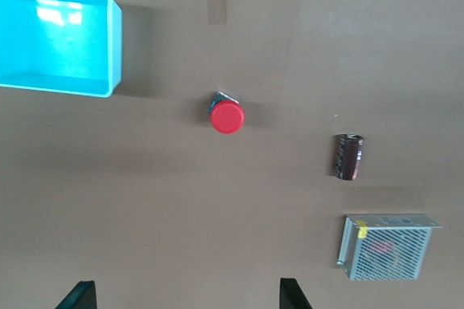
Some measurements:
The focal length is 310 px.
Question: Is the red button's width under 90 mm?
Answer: yes

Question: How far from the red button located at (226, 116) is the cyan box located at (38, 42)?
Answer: ~266 mm

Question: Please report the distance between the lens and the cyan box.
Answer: ~401 mm

